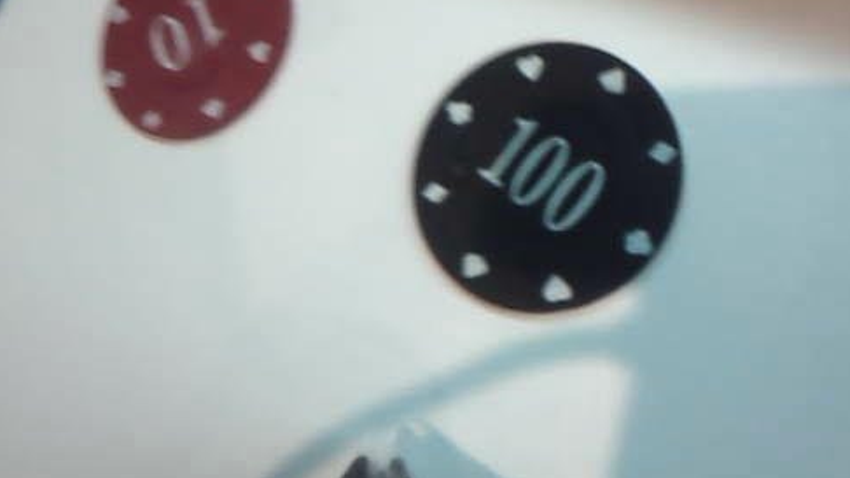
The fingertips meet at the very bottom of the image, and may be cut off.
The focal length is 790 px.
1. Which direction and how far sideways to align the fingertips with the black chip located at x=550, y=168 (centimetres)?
right by 2.2 centimetres
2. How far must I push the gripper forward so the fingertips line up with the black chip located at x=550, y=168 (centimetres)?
3.2 centimetres
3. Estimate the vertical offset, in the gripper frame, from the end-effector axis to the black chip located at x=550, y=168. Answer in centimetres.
up by 2.1 centimetres
